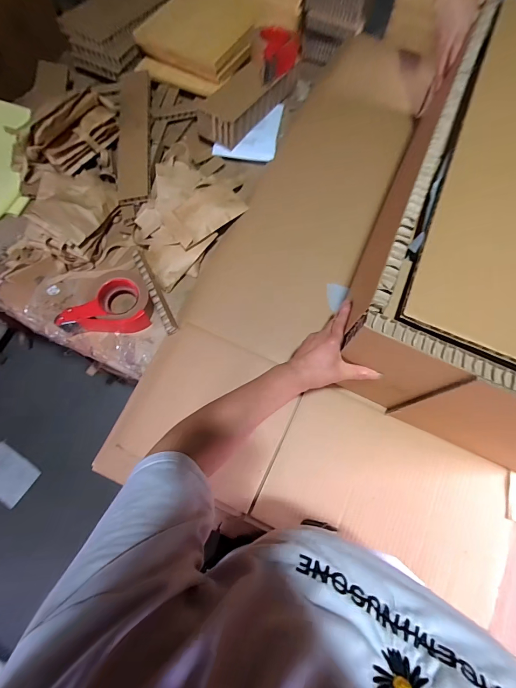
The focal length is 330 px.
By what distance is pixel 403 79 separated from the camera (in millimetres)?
896

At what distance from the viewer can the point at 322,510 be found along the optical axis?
56.3cm

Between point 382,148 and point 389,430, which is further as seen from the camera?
point 382,148

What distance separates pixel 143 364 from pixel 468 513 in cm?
65.3

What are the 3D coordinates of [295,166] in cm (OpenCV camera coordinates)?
(9.7, -45.7, 84.8)

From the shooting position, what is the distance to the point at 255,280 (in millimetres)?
818

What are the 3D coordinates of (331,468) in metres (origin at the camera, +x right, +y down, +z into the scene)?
(0.130, 0.220, 0.584)

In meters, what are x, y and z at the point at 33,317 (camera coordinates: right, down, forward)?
(-0.508, -0.059, 0.746)

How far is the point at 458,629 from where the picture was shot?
9.76 inches

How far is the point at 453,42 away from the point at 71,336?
1.001m

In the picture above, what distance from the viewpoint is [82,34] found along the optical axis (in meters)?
0.895

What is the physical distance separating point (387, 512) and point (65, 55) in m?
1.484

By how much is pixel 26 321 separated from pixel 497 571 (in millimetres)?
1047

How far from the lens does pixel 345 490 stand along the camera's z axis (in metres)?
0.572

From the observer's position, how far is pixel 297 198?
831mm

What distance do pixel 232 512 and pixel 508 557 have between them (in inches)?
18.16

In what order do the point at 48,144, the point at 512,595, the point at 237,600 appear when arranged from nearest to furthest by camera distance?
the point at 237,600, the point at 512,595, the point at 48,144

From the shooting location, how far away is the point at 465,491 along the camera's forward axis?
572mm

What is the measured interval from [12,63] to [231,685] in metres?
1.399

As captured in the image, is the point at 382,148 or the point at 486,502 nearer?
the point at 486,502

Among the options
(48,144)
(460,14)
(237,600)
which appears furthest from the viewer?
(48,144)

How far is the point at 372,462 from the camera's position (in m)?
0.590

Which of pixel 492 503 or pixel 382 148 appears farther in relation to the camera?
pixel 382 148
